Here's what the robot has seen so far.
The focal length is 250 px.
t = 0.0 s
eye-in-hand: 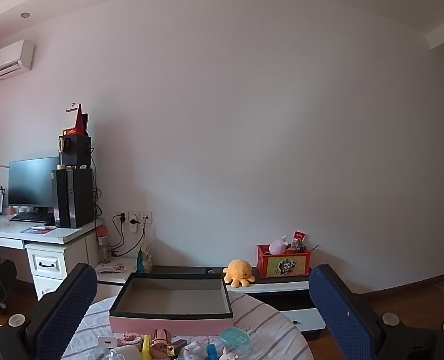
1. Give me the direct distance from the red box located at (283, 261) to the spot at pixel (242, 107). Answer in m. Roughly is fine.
1.1 m.
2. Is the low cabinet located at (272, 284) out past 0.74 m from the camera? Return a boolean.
True
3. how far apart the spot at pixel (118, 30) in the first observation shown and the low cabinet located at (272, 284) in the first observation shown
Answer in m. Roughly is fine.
2.2 m.
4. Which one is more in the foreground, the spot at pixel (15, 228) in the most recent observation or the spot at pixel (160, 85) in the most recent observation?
The spot at pixel (15, 228) in the most recent observation.
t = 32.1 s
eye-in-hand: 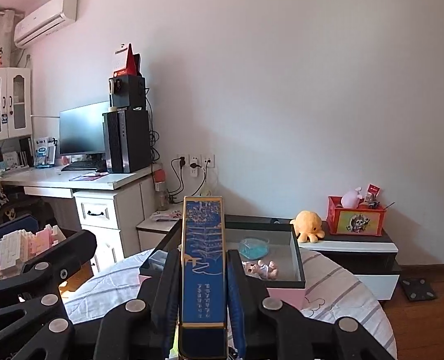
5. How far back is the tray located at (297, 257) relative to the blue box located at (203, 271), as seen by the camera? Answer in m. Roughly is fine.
0.4 m.
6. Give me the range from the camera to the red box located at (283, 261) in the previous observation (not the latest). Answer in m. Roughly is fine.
1.5 m.
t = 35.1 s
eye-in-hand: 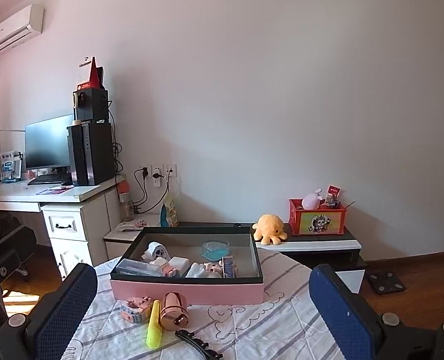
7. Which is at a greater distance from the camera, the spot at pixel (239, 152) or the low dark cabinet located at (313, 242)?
The spot at pixel (239, 152).
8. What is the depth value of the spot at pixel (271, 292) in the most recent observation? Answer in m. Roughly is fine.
0.4 m.
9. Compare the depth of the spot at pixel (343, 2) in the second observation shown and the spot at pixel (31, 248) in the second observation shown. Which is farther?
The spot at pixel (343, 2) in the second observation shown.
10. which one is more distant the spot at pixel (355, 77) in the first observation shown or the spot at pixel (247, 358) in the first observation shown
The spot at pixel (355, 77) in the first observation shown.
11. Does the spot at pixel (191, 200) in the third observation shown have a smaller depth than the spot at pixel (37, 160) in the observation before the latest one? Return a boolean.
True
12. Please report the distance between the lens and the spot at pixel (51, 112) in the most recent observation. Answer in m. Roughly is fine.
1.6 m.
